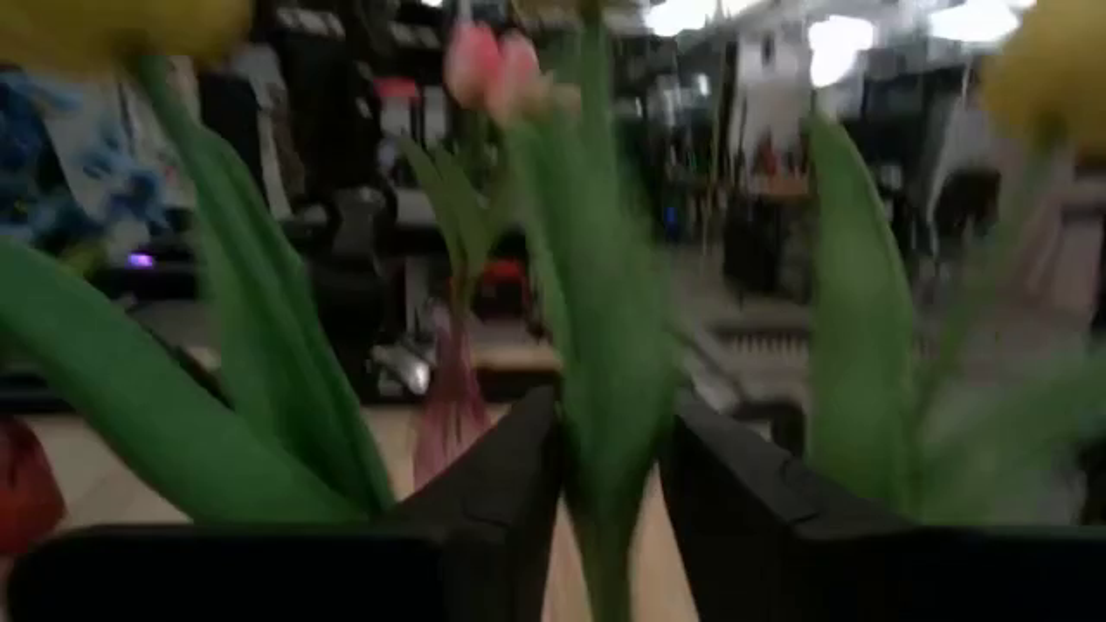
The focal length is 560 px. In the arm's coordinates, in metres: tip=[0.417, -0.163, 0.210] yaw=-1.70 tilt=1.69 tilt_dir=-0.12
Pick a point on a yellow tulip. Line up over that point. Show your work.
Yellow tulip: pixel (63, 35)
Where the gripper would land: (612, 409)
Gap right in the picture ~ -0.076 m
Gap up in the picture ~ -0.026 m (measured parallel to the ground, though from here the point appears above the landing spot)
Picture right, in the arm's axes = (cos(yaw), sin(yaw)) = (cos(-1.70), sin(-1.70)) = (-0.129, -0.992)
Picture up, in the arm's axes = (-sin(yaw), cos(yaw)) = (0.992, -0.129)
Move = gap right * picture right + gap up * picture up = -0.076 * (-0.129, -0.992) + (-0.026) * (0.992, -0.129) = (-0.016, 0.079) m
Target = tip + move = (0.417, -0.163) + (-0.016, 0.079) = (0.401, -0.084) m
Distance to move = sqrt((-0.016)**2 + 0.079**2) = 0.081 m
Already lined up (within 0.02 m)? 0.081 >= 0.02, so no
